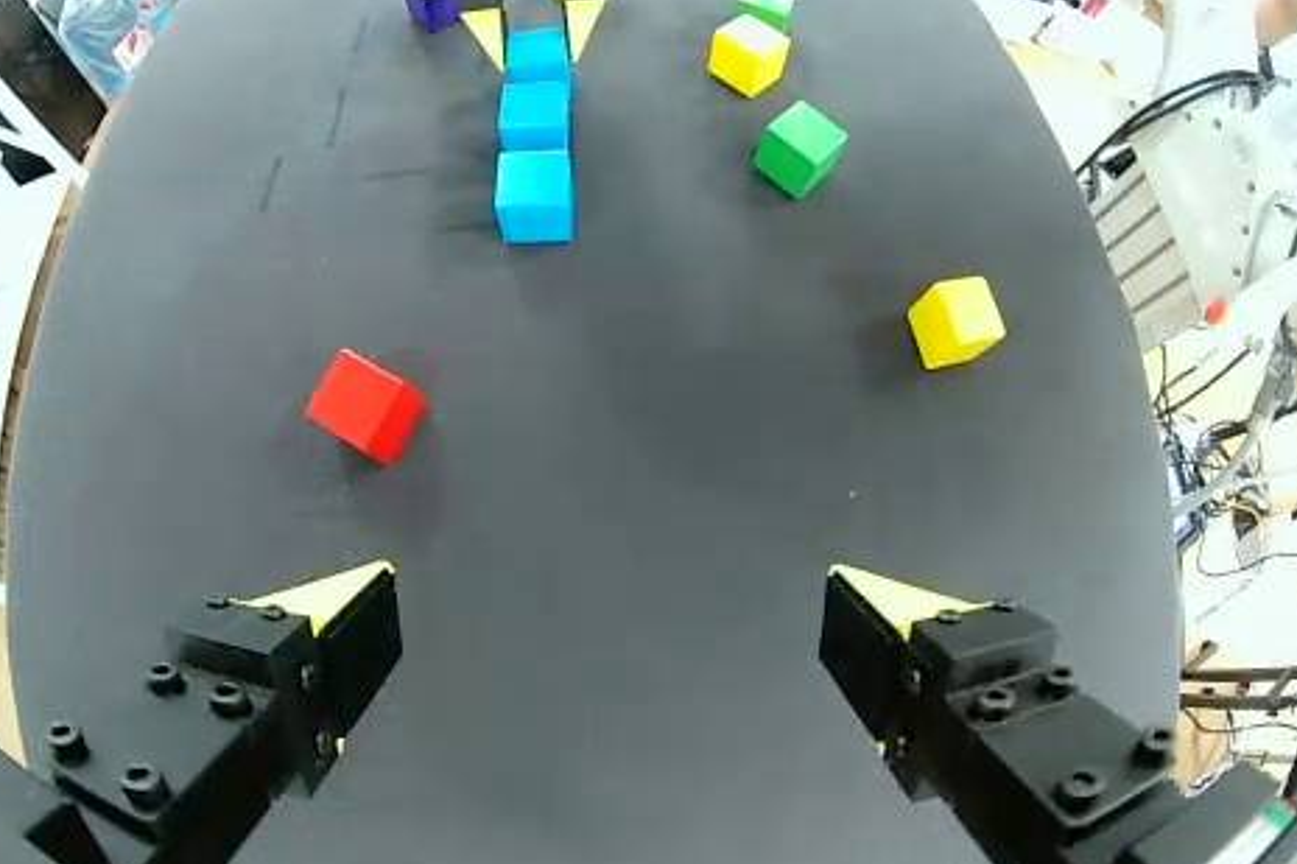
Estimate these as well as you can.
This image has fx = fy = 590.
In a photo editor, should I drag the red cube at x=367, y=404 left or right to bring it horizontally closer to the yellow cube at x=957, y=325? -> right
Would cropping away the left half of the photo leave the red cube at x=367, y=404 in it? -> no
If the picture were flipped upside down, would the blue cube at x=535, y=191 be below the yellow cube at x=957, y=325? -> yes
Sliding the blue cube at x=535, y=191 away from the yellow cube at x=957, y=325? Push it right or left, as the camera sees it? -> left
